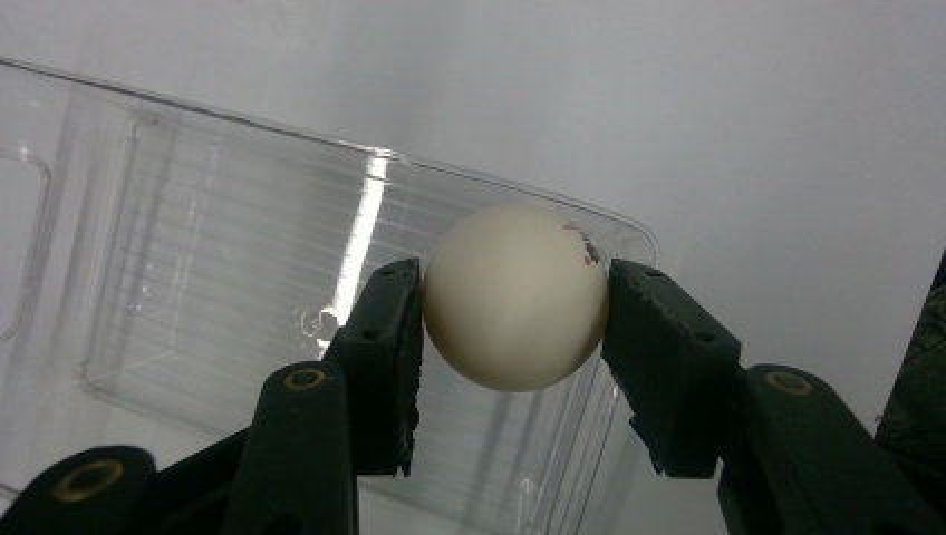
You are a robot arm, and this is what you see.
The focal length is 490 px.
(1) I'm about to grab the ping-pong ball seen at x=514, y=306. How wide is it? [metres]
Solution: Looks like 0.034 metres.
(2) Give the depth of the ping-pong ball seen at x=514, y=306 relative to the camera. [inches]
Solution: About 3.1 inches.
